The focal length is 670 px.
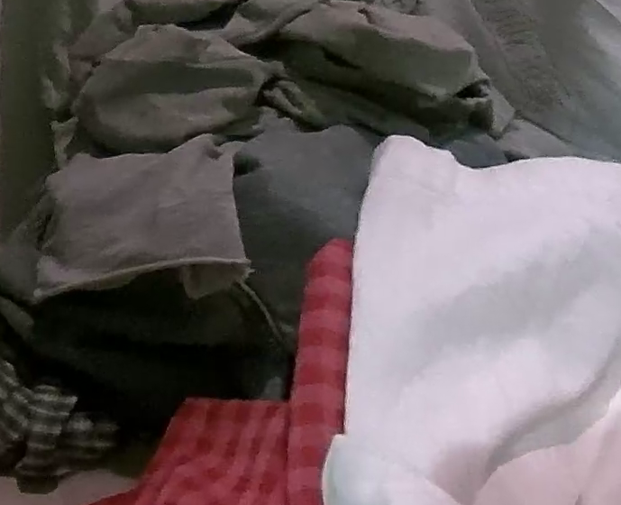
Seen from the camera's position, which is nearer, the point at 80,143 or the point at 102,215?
the point at 102,215

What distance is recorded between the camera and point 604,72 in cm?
50.7

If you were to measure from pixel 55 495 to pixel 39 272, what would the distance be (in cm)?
10.6

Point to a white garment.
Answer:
(491, 337)

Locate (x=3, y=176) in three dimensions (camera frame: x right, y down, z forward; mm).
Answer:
(-223, -68, 459)

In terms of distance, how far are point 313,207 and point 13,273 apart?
142 mm

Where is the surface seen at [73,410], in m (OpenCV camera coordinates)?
(-0.116, 0.071, 0.306)

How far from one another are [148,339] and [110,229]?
5.6 centimetres

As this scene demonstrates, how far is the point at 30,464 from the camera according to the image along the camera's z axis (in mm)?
290

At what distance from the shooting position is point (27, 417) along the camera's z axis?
11.68 inches

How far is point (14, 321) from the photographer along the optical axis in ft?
0.998

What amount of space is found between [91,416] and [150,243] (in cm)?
9.7

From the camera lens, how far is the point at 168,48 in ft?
1.110

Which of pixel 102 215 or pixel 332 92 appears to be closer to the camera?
pixel 102 215

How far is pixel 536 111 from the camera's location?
0.550 metres

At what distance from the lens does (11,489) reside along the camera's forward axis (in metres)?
0.294

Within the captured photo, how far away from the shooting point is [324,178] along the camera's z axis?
0.311 meters
